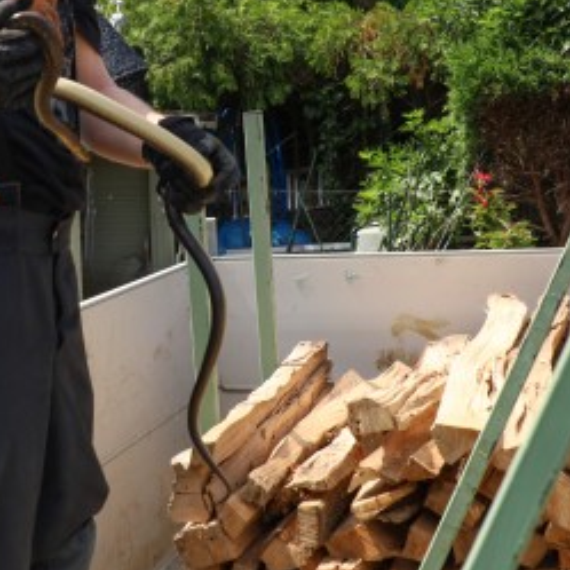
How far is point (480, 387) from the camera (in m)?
3.143
